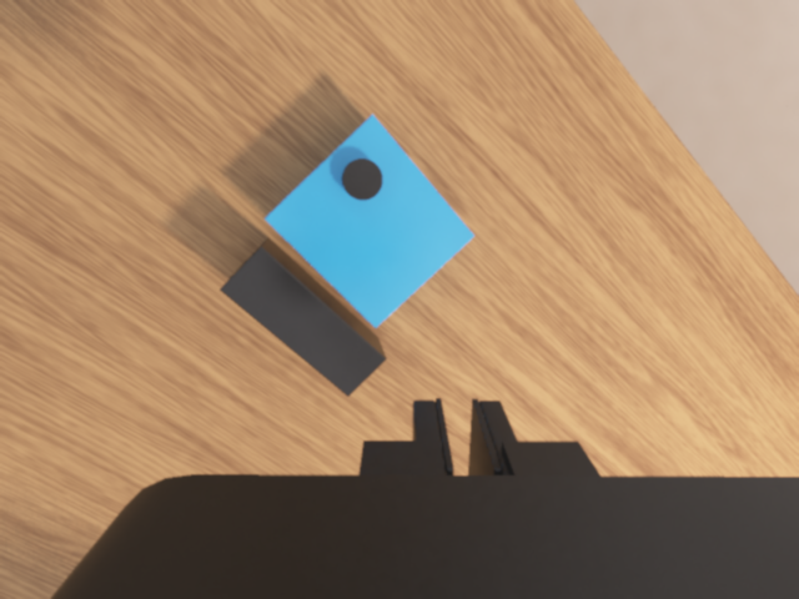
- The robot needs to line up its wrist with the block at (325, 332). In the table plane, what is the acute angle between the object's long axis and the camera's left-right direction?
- Roughly 46°.
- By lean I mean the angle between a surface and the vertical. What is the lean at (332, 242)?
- Roughly 90°.
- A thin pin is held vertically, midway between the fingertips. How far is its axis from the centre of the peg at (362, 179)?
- Roughly 67 millimetres.
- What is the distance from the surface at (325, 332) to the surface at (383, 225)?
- Roughly 60 millimetres.
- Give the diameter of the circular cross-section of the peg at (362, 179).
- Roughly 19 millimetres.
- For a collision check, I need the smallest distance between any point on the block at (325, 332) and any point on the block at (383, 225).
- Roughly 6 millimetres.
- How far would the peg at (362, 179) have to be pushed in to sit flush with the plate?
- Roughly 6 millimetres.
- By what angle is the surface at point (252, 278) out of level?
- Roughly 0°.
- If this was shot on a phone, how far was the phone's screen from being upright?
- Roughly 72°.
